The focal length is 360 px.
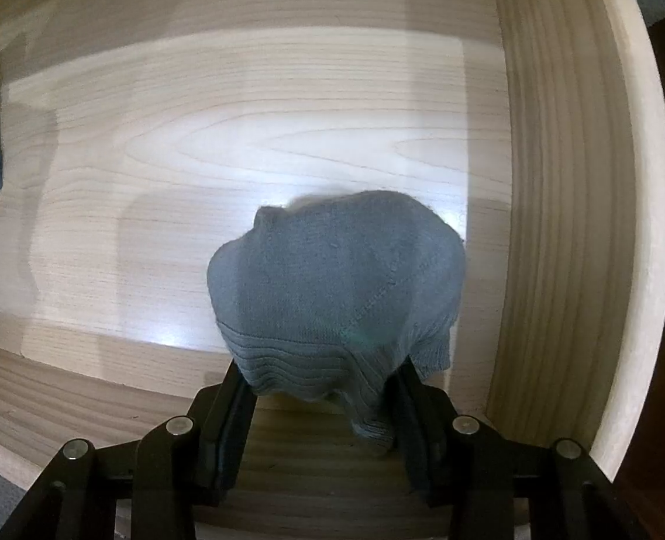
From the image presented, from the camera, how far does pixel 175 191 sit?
13.1 cm

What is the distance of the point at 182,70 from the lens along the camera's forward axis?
4.84 inches

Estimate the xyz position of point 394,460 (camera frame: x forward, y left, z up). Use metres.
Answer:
(0.114, -0.023, -0.067)

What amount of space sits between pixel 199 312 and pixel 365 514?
100 mm

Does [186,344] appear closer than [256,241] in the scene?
No

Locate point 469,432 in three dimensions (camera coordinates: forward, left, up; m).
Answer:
(0.074, -0.033, -0.038)

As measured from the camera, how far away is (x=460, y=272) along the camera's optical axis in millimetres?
94

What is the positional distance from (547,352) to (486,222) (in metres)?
0.056

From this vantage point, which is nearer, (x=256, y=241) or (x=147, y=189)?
(x=256, y=241)

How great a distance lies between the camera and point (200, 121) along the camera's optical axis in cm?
12.6

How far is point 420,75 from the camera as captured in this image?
123 mm

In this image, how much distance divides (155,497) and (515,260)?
0.465ft

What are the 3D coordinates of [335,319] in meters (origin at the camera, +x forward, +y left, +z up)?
(0.088, -0.001, -0.012)

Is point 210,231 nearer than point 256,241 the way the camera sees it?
No

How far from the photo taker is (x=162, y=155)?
128 mm

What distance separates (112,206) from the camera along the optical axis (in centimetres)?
13.1

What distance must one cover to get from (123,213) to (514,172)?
16.3 centimetres

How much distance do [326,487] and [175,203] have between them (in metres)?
0.119

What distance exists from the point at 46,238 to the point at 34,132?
5.6cm

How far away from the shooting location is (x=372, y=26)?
0.120m

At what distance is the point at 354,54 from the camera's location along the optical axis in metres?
0.122
